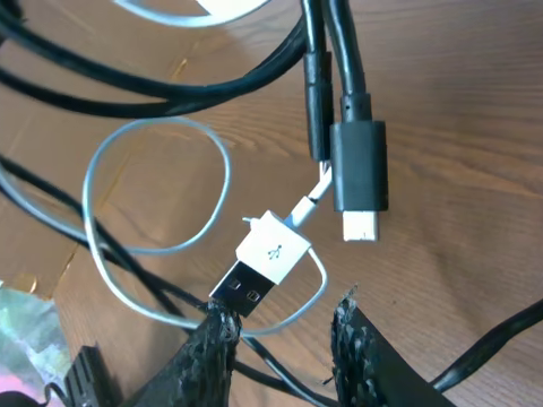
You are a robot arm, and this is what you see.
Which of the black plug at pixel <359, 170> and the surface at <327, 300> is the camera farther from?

surface at <327, 300>

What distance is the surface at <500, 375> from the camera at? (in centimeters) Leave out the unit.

21.4

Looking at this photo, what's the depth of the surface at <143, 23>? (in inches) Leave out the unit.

33.9

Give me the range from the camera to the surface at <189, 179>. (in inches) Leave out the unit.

24.4

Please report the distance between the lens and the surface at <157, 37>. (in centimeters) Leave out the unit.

88.7

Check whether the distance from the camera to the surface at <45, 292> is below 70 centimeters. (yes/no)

No

